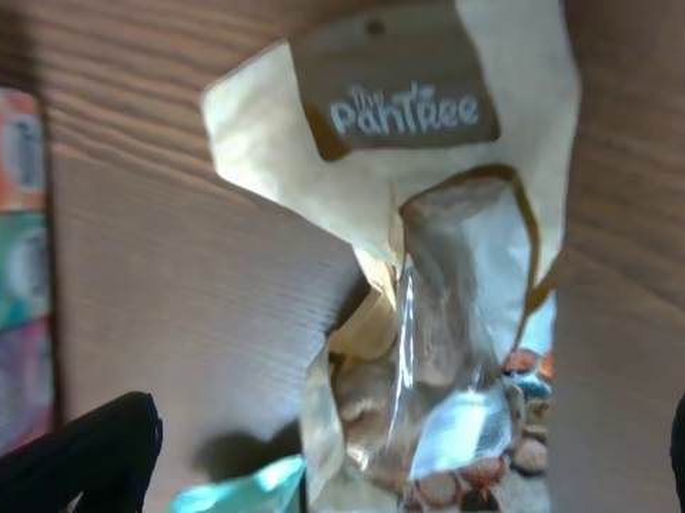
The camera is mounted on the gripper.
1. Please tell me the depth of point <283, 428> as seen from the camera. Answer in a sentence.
Relative to the camera, point <283, 428> sits at a depth of 9 inches.
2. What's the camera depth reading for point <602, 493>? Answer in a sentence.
Measured from the camera, point <602, 493> is 8 inches away.
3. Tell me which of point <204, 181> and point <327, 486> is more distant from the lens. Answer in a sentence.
Of point <204, 181> and point <327, 486>, the one with the larger depth is point <204, 181>.
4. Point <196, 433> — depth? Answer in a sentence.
Relative to the camera, point <196, 433> sits at a depth of 9 inches.
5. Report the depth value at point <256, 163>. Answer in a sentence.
The camera's distance to point <256, 163> comes out to 7 inches.
